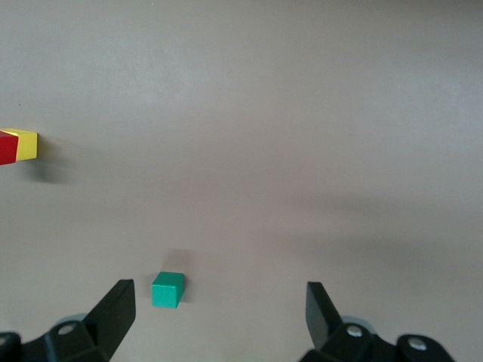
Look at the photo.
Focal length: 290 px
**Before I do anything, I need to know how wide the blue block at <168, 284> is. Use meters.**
0.062 m

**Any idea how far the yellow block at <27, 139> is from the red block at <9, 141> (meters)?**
0.039 m

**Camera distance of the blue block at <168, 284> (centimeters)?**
56.1 cm

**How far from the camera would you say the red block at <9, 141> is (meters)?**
0.497 m

